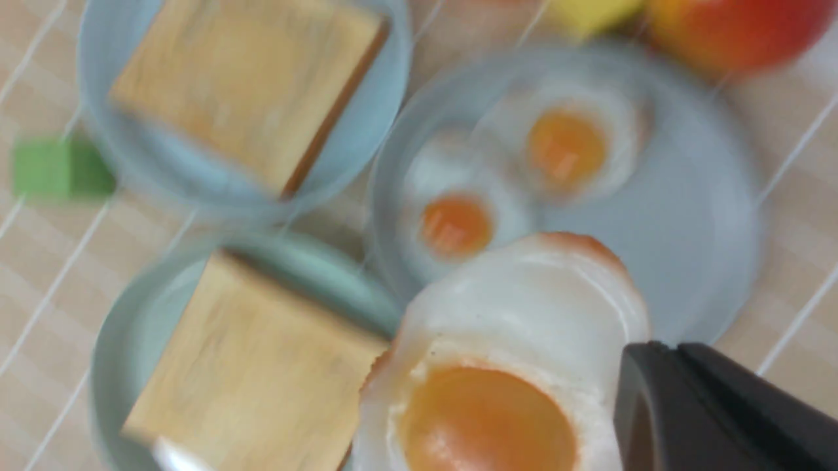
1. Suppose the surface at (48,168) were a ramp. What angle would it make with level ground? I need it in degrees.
1°
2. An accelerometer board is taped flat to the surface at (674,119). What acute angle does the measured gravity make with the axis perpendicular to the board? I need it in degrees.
50°
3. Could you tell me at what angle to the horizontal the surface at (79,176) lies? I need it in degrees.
89°
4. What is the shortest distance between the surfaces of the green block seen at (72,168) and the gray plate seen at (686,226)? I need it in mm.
154 millimeters
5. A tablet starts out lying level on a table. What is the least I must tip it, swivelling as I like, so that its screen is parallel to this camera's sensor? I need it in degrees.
10°
